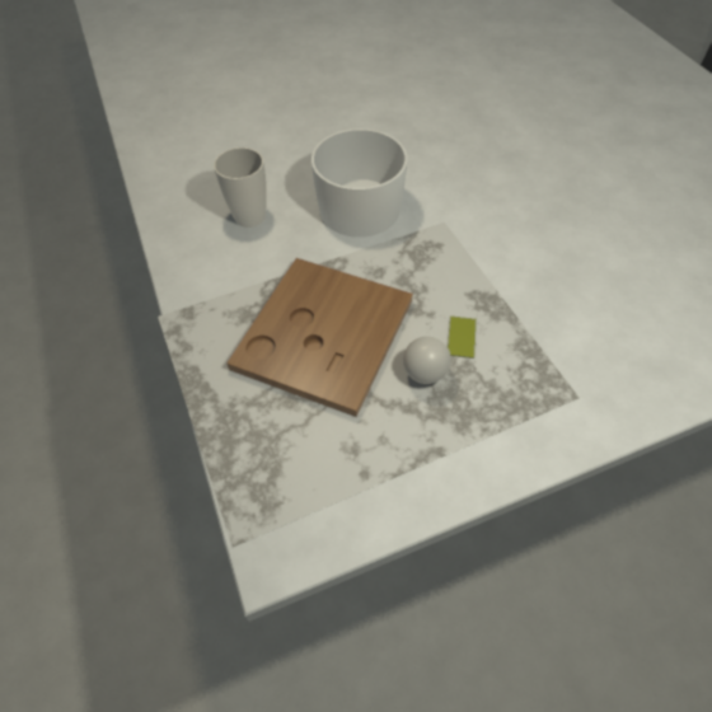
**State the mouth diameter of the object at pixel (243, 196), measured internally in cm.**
6.4 cm

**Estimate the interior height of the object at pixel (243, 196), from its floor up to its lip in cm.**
9.4 cm

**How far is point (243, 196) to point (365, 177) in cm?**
20.8 cm

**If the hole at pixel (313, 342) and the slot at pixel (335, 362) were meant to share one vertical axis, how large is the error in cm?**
4.1 cm

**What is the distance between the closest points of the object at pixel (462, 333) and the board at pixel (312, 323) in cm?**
5.5 cm

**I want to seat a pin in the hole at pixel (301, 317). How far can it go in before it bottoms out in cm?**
0.7 cm

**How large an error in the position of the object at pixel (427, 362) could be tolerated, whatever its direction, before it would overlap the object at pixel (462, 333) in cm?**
1.8 cm

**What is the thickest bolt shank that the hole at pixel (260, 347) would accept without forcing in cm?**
3.7 cm

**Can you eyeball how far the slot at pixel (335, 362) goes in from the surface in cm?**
0.5 cm

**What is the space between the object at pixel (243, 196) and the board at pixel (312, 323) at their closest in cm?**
9.9 cm

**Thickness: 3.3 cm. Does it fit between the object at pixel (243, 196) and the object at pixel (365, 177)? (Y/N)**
Y

